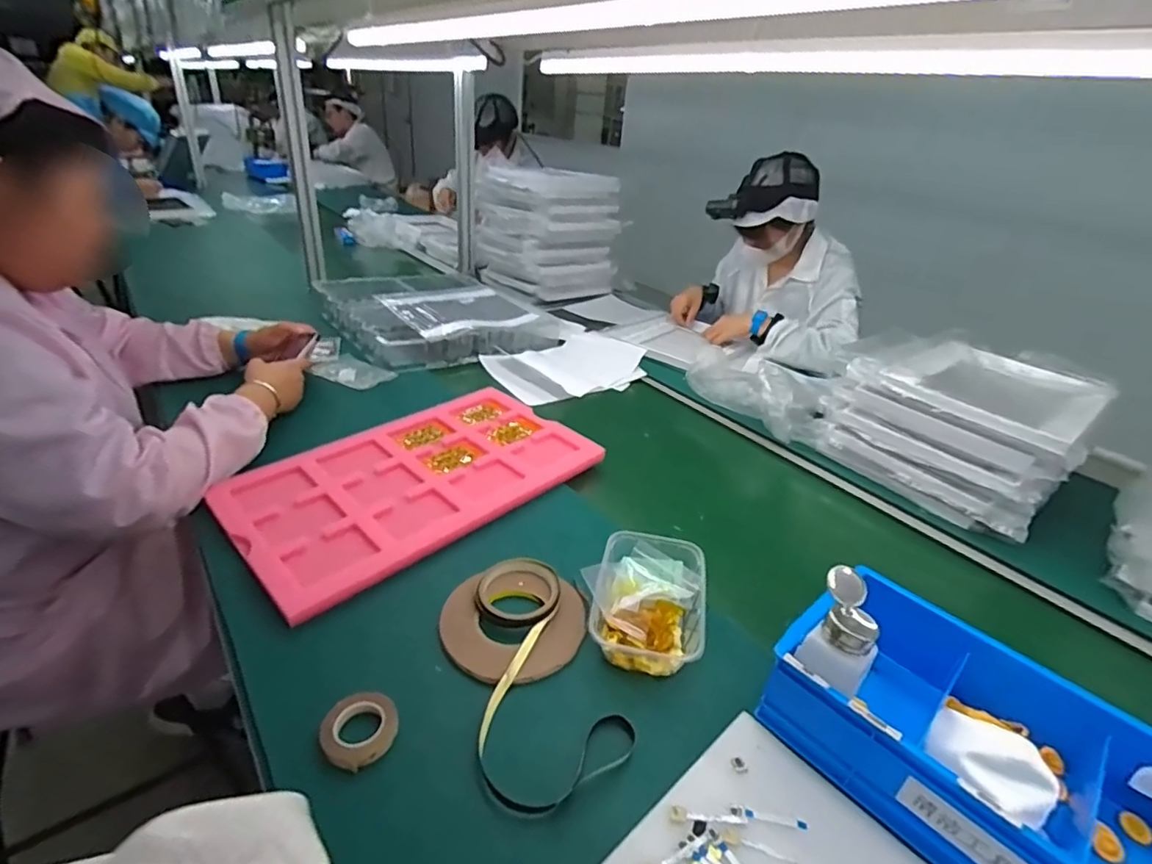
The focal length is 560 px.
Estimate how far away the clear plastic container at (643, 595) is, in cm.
62.1
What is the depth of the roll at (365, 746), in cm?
49.6
